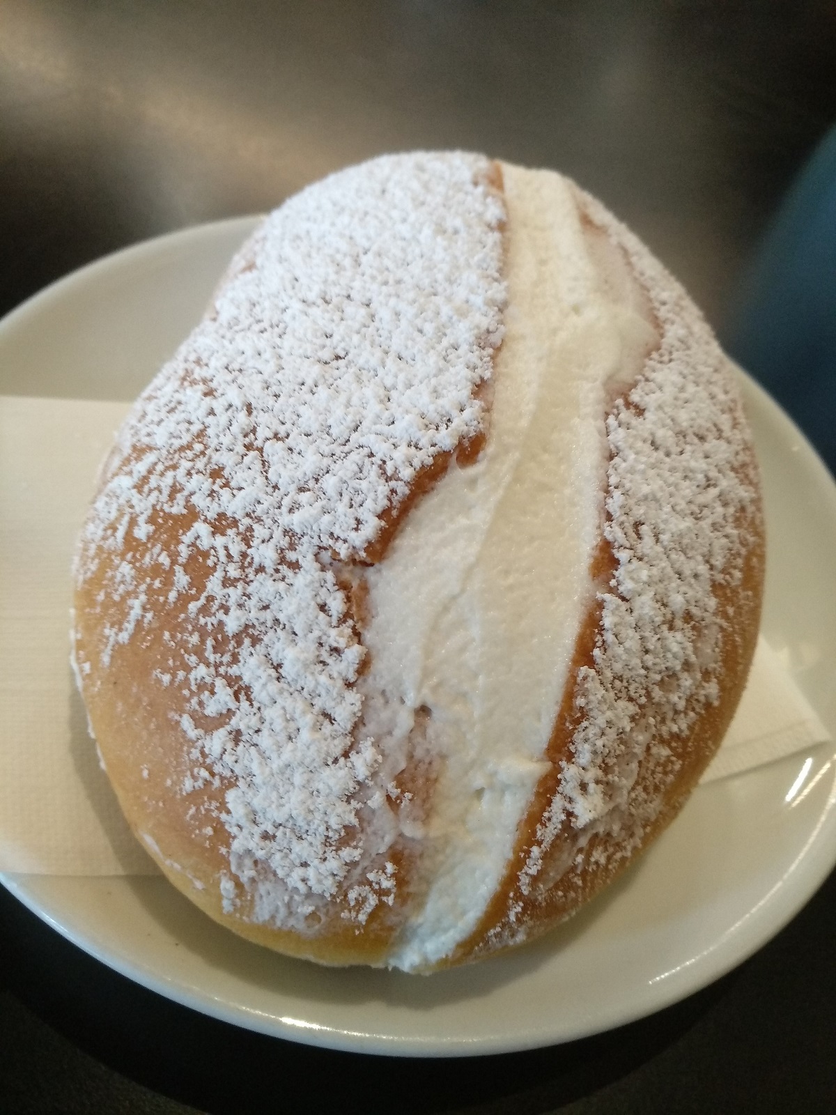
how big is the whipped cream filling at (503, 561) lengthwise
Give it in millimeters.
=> 106mm
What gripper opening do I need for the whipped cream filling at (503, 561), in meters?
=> 0.027m
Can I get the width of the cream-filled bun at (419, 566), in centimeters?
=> 9.2cm
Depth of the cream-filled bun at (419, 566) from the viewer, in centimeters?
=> 15.6cm
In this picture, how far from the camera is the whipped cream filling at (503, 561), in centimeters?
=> 15.8cm
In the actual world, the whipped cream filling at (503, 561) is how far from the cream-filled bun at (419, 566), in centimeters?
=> 1.1cm
